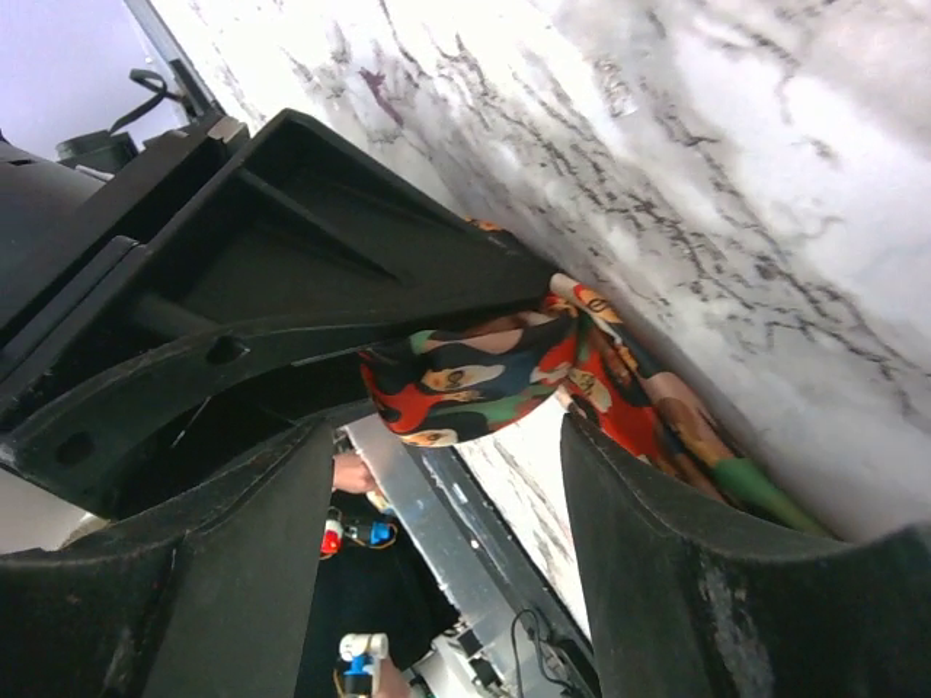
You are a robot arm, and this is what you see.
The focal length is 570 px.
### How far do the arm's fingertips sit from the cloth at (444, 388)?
0.5 inches

